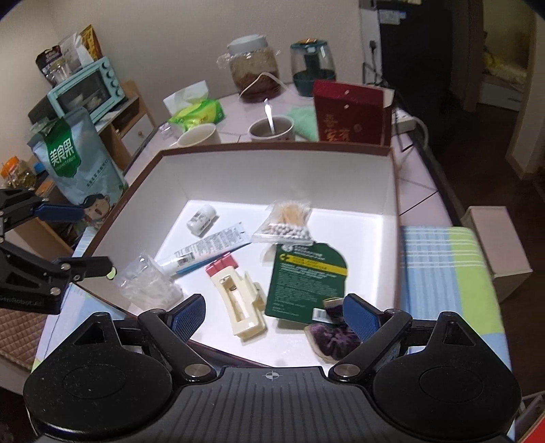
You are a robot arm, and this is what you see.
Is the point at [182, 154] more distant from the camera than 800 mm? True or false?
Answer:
false
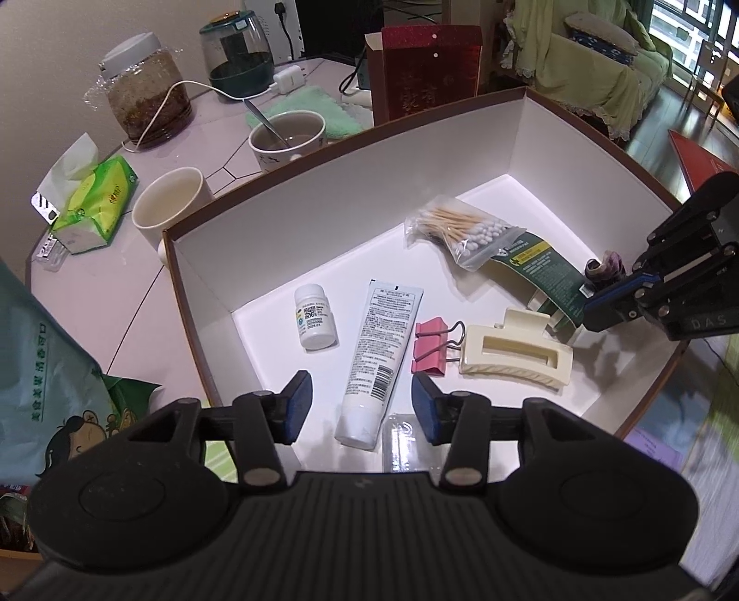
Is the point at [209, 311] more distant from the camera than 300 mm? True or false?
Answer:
false
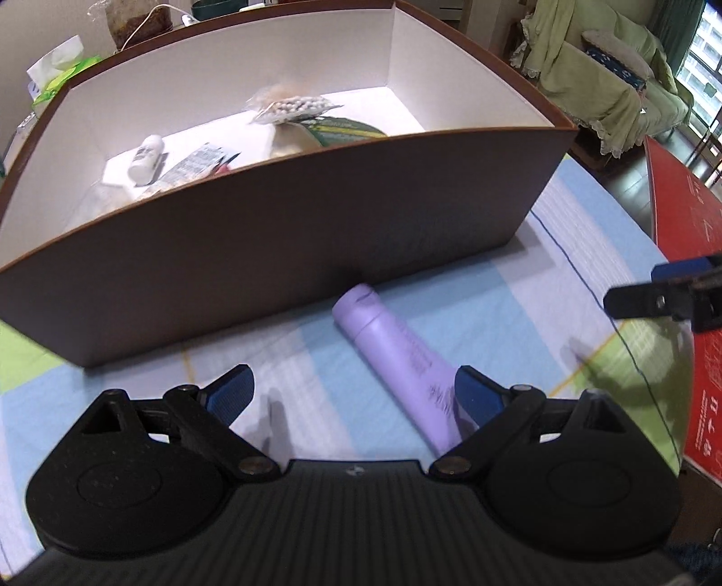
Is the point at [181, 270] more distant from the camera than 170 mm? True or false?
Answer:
false
